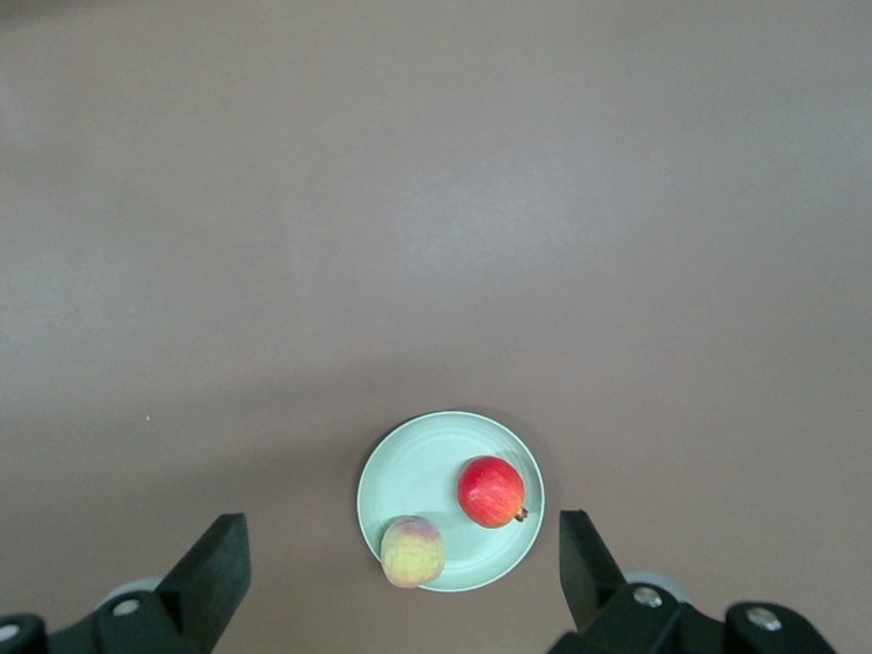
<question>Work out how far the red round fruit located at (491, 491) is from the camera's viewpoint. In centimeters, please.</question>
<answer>about 58.8cm</answer>
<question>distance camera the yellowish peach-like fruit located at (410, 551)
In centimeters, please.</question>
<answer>about 59.0cm</answer>
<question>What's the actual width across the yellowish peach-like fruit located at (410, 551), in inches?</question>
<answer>about 2.9in</answer>
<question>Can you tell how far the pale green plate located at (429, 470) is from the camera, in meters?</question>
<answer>about 0.646m</answer>
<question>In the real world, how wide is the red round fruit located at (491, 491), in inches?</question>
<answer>about 3.0in</answer>
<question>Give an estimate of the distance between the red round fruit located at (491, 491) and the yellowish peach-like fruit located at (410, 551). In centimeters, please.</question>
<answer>about 11.3cm</answer>
